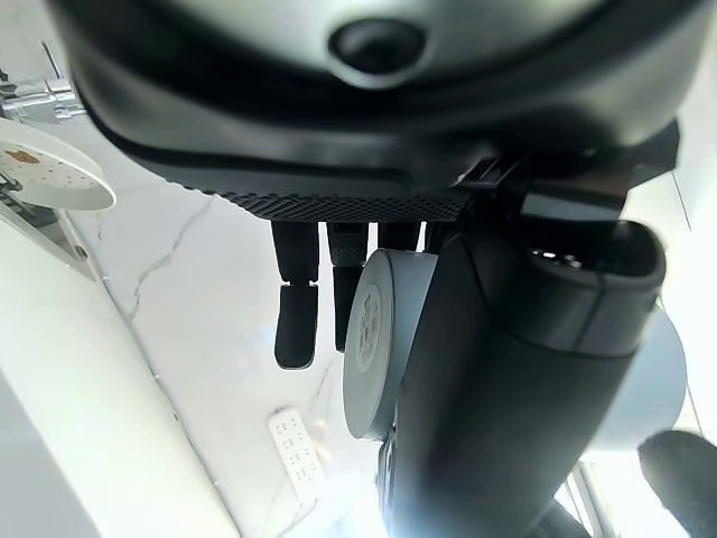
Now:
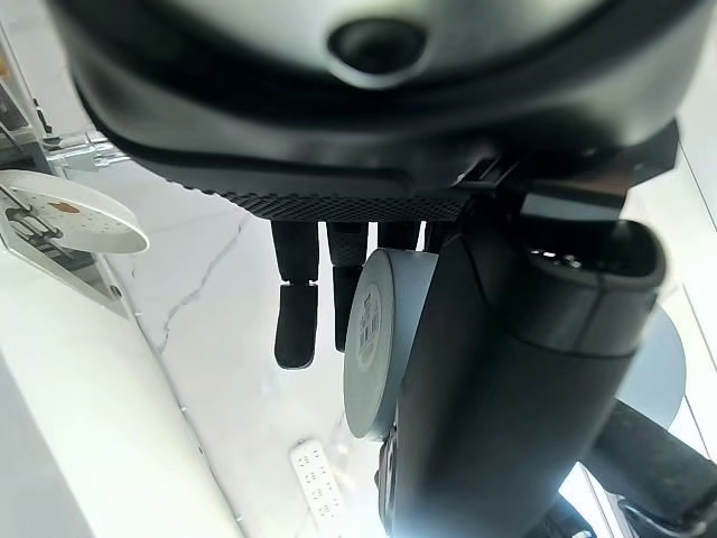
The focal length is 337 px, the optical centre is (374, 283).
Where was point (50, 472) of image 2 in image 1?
[13, 419]
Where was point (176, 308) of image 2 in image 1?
[147, 274]
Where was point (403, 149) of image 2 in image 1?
on the gripper
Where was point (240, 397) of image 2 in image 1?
[216, 365]
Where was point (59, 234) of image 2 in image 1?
[19, 187]
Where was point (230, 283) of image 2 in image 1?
[205, 249]
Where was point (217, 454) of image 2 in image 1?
[193, 422]
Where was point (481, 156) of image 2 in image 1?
on the gripper
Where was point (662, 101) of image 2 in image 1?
on the gripper
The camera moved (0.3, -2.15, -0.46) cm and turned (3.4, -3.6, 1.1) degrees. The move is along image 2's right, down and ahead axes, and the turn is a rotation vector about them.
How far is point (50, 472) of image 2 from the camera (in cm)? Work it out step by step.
In image 1: (13, 419)
Lens distortion: too large to triangulate
Depth ≈ 19.8 cm
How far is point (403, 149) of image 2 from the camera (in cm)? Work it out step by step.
In image 1: it moves with the camera, so can't triangulate
Depth ≈ 5.5 cm
